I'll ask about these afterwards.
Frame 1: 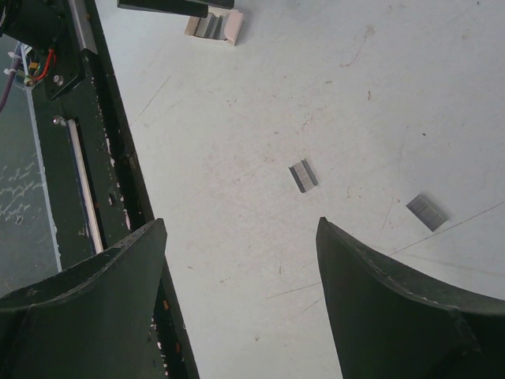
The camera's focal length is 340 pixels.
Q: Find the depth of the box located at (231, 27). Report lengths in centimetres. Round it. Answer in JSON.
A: {"estimate_cm": 33}
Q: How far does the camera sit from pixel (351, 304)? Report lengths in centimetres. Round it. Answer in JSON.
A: {"estimate_cm": 10}
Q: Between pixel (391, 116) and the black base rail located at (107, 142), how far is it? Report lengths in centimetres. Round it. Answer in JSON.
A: {"estimate_cm": 32}
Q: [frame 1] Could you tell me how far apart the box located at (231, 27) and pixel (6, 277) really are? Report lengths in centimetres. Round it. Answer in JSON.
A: {"estimate_cm": 44}
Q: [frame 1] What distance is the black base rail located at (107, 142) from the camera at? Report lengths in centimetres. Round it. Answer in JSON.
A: {"estimate_cm": 41}
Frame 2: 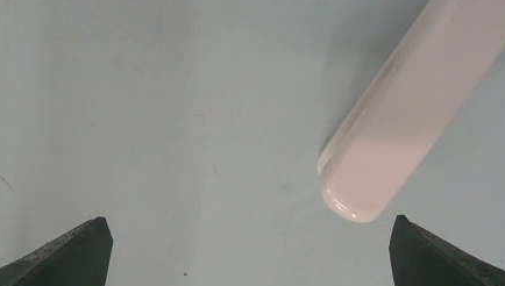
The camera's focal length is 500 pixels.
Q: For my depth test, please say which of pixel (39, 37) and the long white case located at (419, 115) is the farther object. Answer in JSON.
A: {"estimate": "pixel (39, 37)"}
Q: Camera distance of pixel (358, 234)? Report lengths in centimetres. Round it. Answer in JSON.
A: {"estimate_cm": 25}
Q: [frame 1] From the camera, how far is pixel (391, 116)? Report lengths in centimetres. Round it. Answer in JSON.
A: {"estimate_cm": 27}
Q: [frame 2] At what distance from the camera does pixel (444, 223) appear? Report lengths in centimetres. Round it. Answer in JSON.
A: {"estimate_cm": 25}
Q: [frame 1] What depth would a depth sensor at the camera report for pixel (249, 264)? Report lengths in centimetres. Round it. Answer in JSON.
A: {"estimate_cm": 31}
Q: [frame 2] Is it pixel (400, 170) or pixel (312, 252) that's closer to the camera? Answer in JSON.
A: {"estimate": "pixel (400, 170)"}
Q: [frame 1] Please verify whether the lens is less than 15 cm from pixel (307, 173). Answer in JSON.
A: {"estimate": false}
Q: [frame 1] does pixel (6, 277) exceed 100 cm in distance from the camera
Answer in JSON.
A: {"estimate": false}
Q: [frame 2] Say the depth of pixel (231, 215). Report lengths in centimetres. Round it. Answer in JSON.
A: {"estimate_cm": 26}
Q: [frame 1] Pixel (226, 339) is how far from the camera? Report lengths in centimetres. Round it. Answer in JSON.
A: {"estimate_cm": 31}
